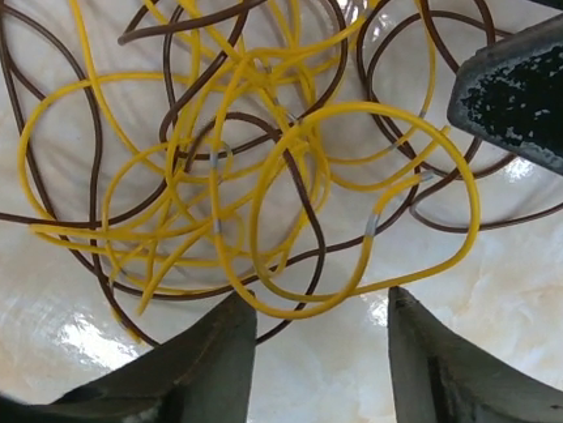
From the camera, how far is the spot at (380, 161)?

16.3 centimeters

How far does the camera sit from the spot at (519, 111)?

8.0 centimeters

Could you estimate how far the spot at (349, 372) is from the camera?

17.5 centimeters

Tell me how far into the scene the spot at (193, 289) sits, measured from the camera.

16.6 centimeters

By what amount is the spot at (291, 73) deeper than the spot at (540, 145)?

7.4 centimeters

Estimate the camera's range to the spot at (52, 312).

16.5 centimeters

